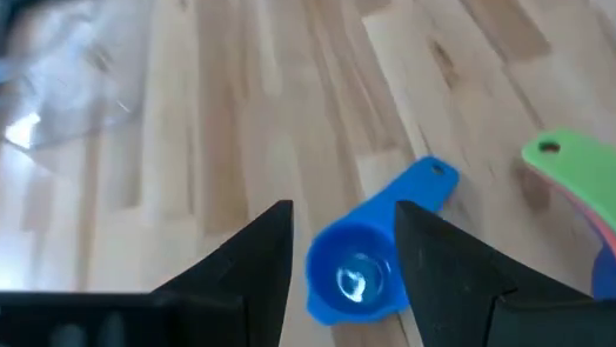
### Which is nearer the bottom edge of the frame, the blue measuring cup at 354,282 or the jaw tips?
The blue measuring cup at 354,282.

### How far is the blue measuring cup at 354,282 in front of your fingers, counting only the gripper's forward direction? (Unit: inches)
About 3.7in.

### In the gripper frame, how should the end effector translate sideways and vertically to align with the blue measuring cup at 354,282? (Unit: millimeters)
14mm to the right, then 98mm down.

